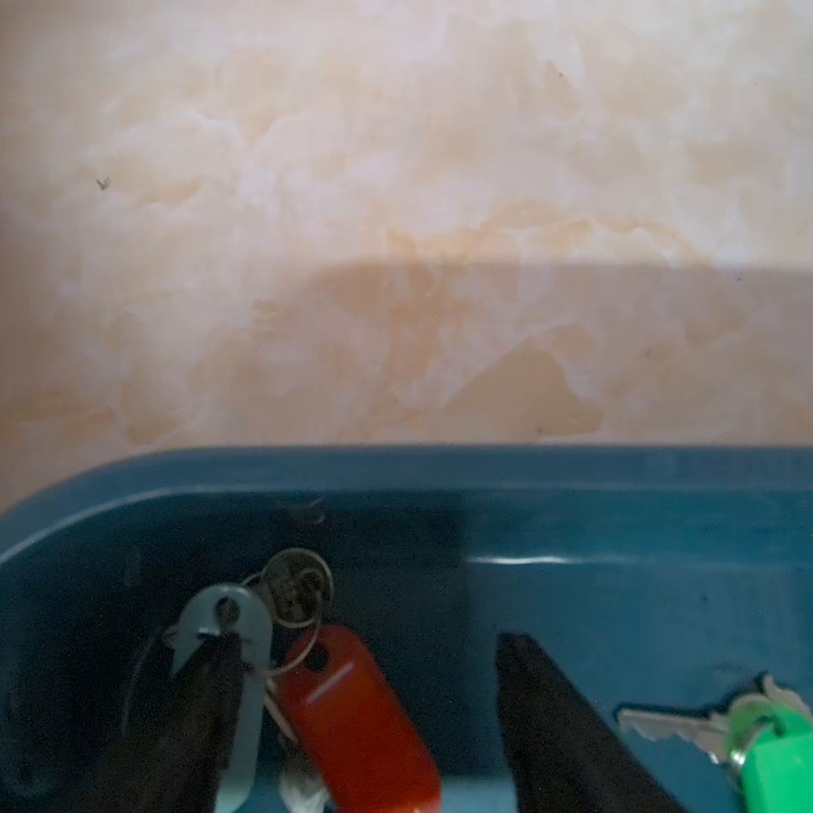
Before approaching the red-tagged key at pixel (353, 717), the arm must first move 0.003 metres to the left and 0.018 metres down.
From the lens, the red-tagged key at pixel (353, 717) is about 0.103 metres away.
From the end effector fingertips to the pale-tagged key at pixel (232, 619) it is 0.035 metres.
